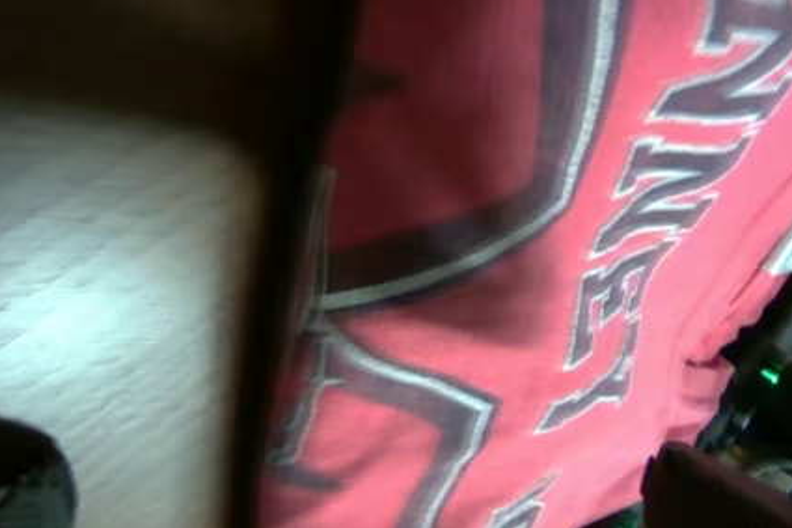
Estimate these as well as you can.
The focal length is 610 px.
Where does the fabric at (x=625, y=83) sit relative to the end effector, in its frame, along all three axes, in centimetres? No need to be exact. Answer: 4 centimeters to the right, 6 centimeters up, 1 centimeter forward
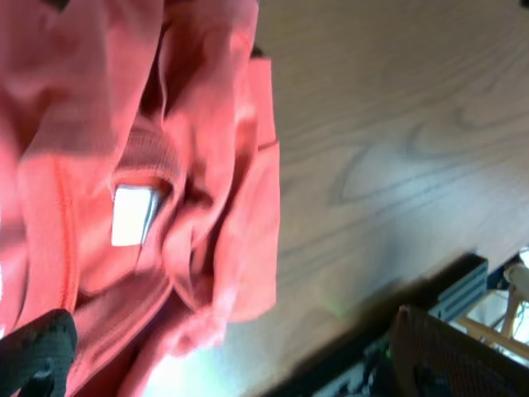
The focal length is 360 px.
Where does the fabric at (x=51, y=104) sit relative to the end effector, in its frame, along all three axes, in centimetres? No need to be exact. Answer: 8 centimeters to the left, 4 centimeters up, 8 centimeters forward
